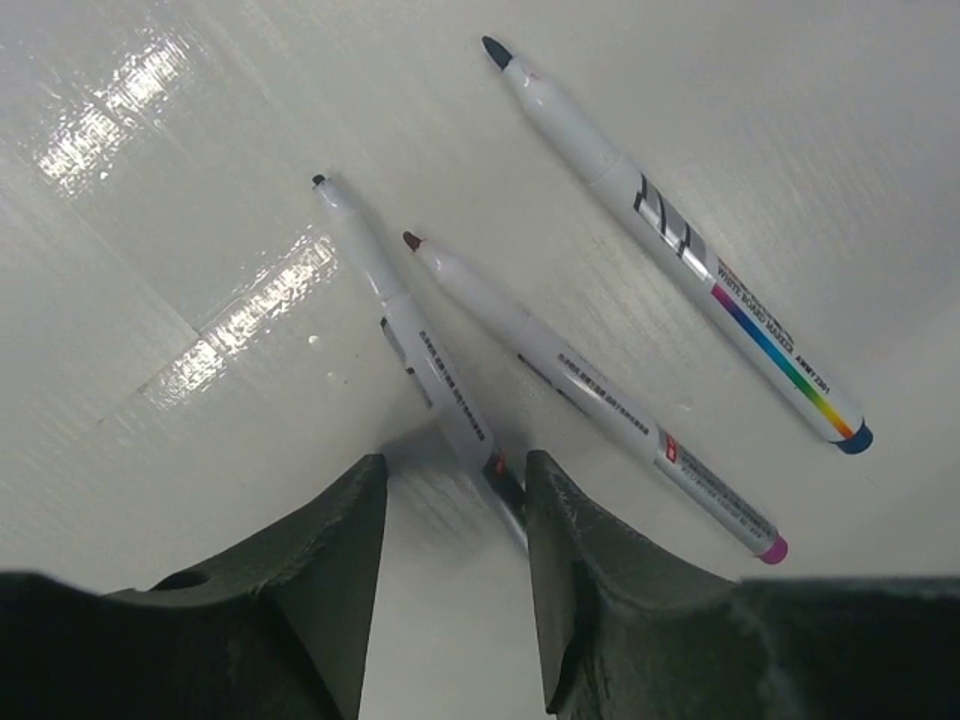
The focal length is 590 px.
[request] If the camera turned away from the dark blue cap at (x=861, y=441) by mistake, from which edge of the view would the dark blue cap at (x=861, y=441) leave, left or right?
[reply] right
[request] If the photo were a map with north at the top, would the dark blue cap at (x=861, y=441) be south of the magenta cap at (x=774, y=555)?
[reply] no
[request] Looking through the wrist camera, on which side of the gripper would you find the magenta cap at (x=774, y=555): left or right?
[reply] right
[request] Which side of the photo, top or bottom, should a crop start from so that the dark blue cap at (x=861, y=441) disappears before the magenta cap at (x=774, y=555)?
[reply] top
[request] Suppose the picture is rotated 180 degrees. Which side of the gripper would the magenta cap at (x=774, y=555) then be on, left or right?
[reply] left
